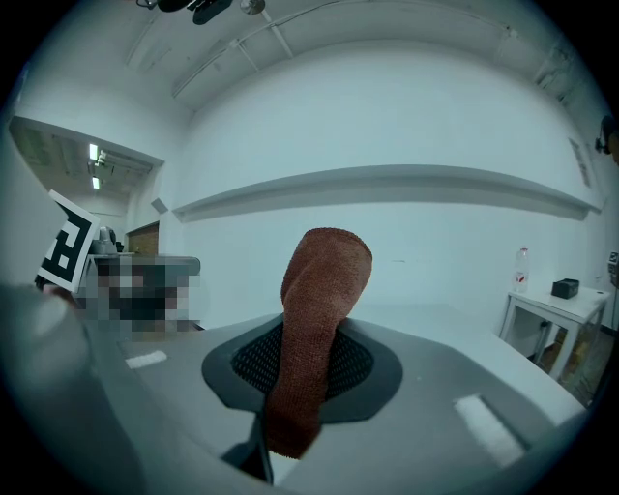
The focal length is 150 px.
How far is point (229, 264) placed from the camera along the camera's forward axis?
1.118 metres

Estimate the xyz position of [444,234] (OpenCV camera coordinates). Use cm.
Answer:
(73.5, -5.0, 62.9)

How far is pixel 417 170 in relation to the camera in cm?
60.2

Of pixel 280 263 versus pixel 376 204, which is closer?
pixel 376 204

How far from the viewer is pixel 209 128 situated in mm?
1116

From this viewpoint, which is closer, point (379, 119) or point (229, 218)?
point (379, 119)

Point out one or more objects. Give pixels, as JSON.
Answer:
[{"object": "cloth", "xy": [321, 301]}]

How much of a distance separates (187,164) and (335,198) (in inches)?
64.89

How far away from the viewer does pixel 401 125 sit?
0.568m

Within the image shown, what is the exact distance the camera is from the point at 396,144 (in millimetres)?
584

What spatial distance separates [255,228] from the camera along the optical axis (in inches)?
40.50

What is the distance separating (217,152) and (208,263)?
1013 mm

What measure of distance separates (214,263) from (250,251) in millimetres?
476

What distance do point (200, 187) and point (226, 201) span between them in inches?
11.32

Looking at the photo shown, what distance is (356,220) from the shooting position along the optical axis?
79.8 centimetres

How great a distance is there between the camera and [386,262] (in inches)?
29.13

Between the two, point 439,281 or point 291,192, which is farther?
point 291,192

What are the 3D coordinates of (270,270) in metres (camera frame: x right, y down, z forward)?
(-0.270, 0.183, 0.981)
